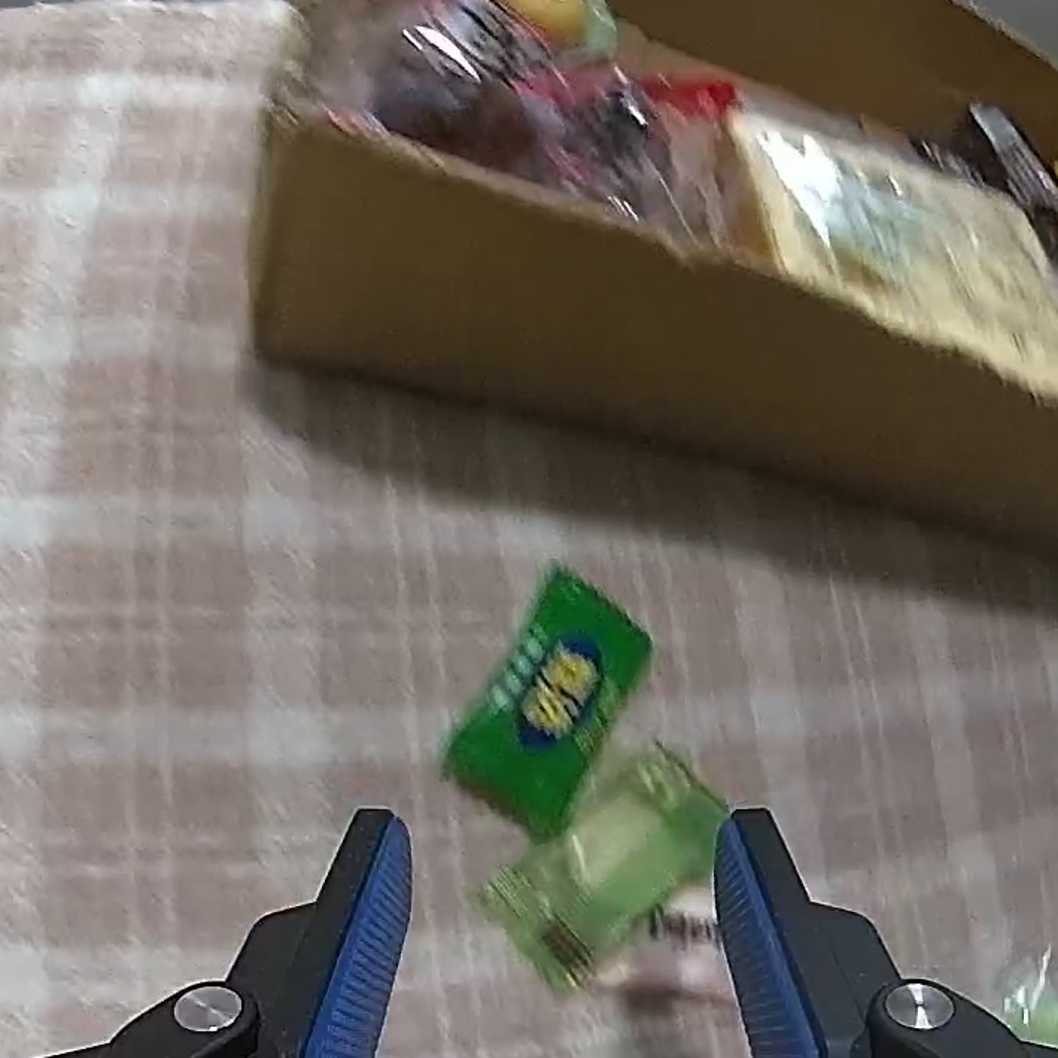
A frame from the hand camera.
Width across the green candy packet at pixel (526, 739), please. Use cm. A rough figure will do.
2
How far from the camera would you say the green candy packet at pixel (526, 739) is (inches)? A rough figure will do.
6
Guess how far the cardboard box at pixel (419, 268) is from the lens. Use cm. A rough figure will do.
14
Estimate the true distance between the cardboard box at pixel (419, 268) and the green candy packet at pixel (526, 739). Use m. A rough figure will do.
0.08
